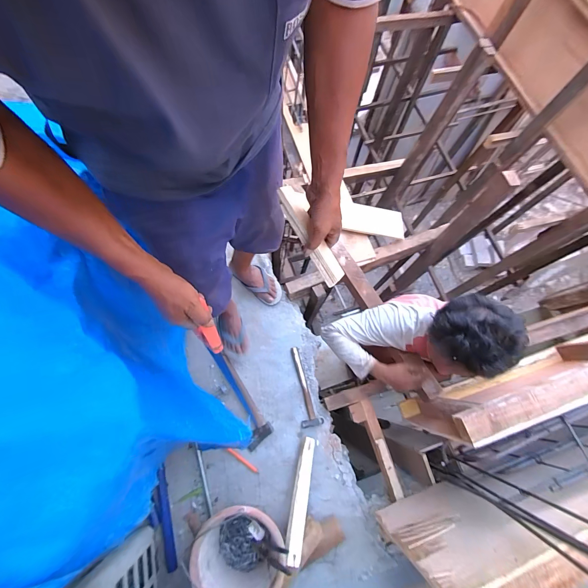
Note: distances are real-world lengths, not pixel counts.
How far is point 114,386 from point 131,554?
62.8cm

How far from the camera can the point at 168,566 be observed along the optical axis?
2.853 ft

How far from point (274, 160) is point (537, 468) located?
1082 millimetres

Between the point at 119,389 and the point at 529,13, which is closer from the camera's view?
the point at 119,389

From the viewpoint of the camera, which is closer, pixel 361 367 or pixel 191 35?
pixel 191 35

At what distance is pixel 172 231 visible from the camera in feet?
1.863

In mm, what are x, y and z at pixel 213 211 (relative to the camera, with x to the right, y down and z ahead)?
(-166, -171, 590)

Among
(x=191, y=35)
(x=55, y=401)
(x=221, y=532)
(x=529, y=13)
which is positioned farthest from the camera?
(x=529, y=13)

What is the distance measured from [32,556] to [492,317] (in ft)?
3.018

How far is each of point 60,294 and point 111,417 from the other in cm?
21.9

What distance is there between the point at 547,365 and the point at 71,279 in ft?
4.864

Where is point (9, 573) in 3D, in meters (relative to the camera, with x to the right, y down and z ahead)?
(-0.371, 0.364, 0.371)

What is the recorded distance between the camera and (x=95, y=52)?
0.623 ft

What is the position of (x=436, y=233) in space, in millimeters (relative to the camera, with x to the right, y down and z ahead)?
(625, -266, 1249)

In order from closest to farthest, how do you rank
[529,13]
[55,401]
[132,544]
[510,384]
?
1. [55,401]
2. [132,544]
3. [510,384]
4. [529,13]

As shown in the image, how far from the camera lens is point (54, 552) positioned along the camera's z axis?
1.338 ft

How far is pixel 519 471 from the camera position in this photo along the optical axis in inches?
32.34

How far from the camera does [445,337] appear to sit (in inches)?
27.16

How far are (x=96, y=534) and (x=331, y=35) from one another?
32.90 inches

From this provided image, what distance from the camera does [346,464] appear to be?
3.321 feet

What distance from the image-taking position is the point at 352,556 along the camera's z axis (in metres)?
0.893

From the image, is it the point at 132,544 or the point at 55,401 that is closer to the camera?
the point at 55,401

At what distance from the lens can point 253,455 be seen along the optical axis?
0.984m
